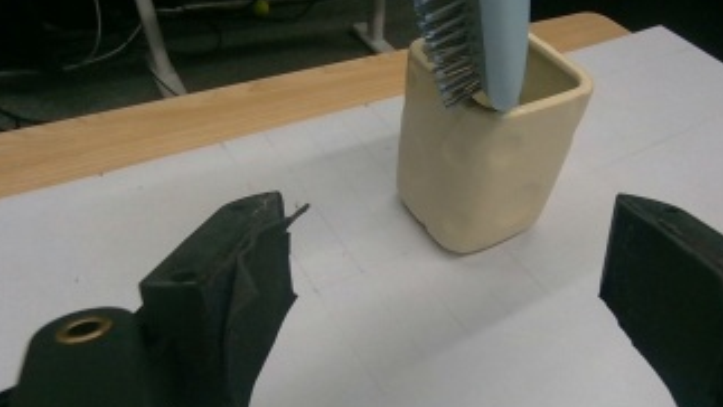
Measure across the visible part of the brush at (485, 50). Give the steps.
True size ≈ 3.9 cm
Edge pixels: (428, 50), (527, 50)
Apparent size = 527 − 428 = 99 px
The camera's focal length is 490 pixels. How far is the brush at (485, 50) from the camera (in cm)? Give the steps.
Distance = focal length × true size / apparent size = 490 × 3.9 / 99 = 19.3 cm
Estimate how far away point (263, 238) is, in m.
0.092
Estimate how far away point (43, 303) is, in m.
0.252
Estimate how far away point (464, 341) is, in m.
0.271
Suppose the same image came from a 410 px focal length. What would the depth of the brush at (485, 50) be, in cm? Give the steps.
Distance = focal length × true size / apparent size = 410 × 3.9 / 99 = 16.2 cm
